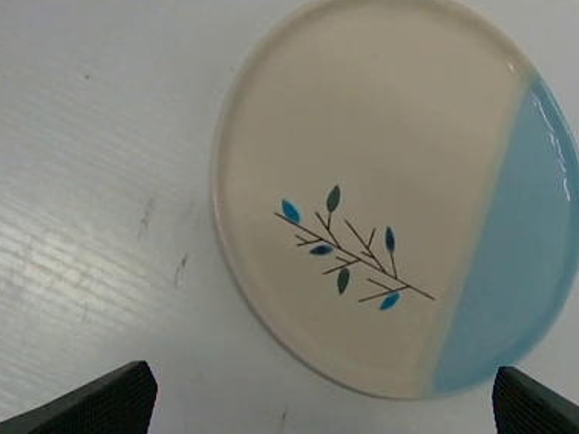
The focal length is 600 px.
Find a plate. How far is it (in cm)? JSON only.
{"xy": [399, 183], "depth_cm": 30.9}
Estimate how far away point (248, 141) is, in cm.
28.5
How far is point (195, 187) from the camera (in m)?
0.28
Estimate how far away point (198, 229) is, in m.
0.28
